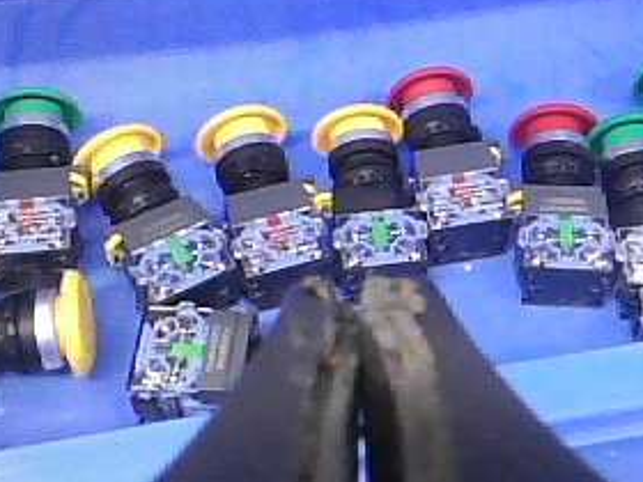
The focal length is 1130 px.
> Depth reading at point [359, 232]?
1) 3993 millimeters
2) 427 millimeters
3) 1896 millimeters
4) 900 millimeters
2
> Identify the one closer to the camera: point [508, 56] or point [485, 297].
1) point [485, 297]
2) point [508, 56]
1
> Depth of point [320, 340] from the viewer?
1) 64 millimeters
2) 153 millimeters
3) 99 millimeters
3
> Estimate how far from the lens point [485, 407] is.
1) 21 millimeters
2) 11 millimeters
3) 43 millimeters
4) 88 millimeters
4
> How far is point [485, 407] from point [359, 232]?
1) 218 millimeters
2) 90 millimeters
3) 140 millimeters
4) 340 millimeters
4
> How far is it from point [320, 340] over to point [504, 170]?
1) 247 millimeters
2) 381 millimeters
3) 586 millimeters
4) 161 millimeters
2
